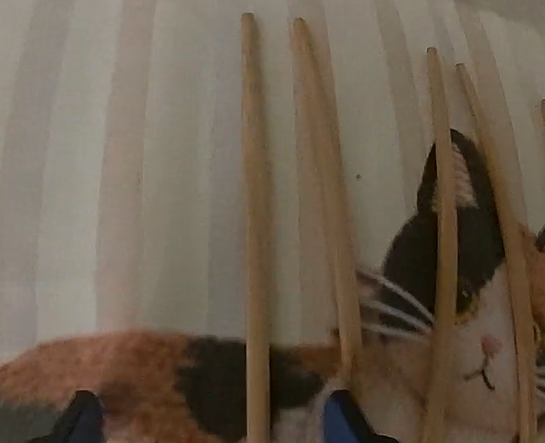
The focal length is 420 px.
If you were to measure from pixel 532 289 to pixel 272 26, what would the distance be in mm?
138

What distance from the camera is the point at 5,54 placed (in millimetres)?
134

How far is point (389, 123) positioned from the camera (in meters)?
0.146

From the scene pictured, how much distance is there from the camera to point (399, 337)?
5.00 inches

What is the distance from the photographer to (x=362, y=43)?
15.4cm

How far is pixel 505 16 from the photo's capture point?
0.175 metres

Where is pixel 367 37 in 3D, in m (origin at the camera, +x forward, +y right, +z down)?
(0.155, 0.039, -0.074)

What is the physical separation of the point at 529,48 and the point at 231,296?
0.620 feet

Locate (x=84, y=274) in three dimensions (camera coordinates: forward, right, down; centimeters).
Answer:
(12.0, -5.7, 1.5)

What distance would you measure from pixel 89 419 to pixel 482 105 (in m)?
0.178

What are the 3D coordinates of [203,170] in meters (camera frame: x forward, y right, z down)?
(0.133, -0.022, -0.016)

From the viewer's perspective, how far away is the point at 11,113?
5.07 inches

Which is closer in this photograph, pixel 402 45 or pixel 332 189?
pixel 332 189

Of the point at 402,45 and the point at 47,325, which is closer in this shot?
the point at 47,325

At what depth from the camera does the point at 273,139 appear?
139 millimetres

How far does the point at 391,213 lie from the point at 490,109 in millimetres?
74

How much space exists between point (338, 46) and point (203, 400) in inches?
5.23

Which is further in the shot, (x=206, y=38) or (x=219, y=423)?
(x=206, y=38)

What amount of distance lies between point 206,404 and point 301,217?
0.064 meters

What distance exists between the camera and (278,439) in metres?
0.114

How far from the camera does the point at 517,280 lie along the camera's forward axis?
13.7cm
